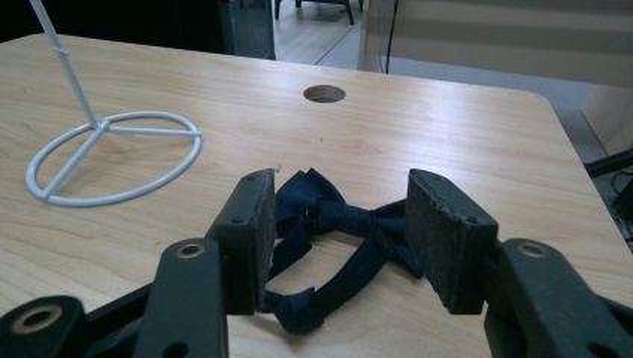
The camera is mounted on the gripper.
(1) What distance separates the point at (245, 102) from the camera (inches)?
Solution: 14.2
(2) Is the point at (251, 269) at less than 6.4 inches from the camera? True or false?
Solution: true
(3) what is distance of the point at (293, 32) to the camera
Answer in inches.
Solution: 110.1
